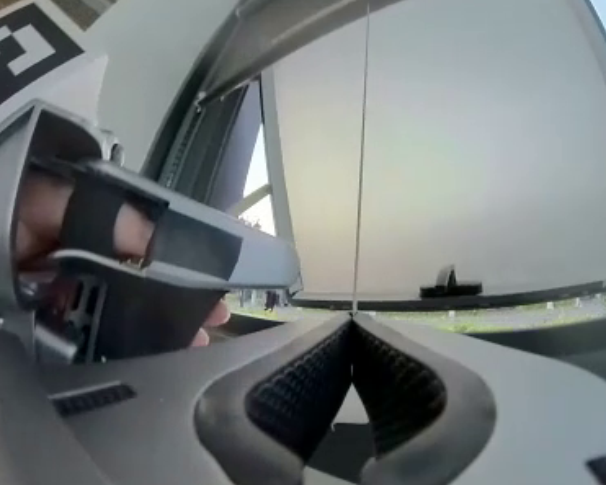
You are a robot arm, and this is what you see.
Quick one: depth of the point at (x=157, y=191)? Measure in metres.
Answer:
0.083 m.
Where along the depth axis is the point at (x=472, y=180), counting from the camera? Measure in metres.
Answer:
0.364 m.
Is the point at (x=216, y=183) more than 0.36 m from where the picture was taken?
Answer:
Yes.
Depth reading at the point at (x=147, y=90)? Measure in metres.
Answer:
0.430 m.
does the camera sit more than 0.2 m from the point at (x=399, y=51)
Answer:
Yes.
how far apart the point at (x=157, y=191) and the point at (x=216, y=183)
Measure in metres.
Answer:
0.465 m.
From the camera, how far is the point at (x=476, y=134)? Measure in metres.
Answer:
0.345 m.
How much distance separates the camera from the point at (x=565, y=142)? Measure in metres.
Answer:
0.246 m.
